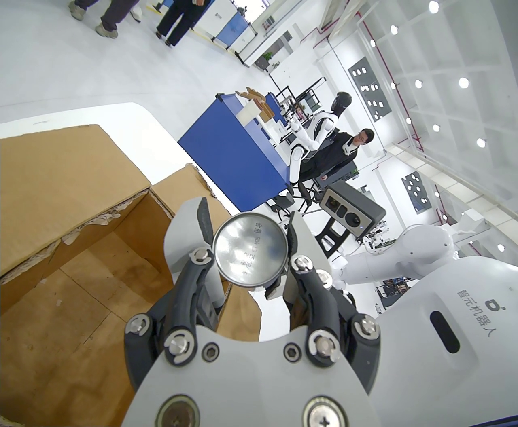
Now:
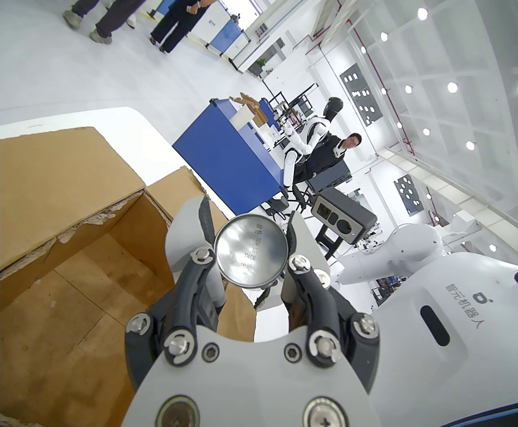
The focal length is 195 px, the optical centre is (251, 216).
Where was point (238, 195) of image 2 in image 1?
[243, 192]
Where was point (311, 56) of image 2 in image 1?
[319, 49]
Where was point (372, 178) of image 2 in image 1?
[379, 175]
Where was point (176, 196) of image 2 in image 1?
[181, 195]
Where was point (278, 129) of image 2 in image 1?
[285, 124]
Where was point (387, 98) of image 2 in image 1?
[396, 93]
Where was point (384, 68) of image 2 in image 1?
[394, 62]
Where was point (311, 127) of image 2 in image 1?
[318, 122]
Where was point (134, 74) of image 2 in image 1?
[139, 68]
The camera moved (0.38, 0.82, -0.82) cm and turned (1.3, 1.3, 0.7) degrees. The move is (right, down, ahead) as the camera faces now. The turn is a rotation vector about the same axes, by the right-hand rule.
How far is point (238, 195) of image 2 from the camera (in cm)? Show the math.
In image 1: (243, 192)
Lens distortion: small
With the camera's turn undone = (243, 192) rotated by (-1.3, -1.3, -0.7) degrees = (238, 197)
Parallax in y = 197 − 195 = 2 px, too small to triangulate
Depth by eye ≈ 123.5 cm
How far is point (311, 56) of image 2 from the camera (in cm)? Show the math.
In image 1: (319, 49)
Lens distortion: too large to triangulate
Depth by eye ≈ 595.4 cm
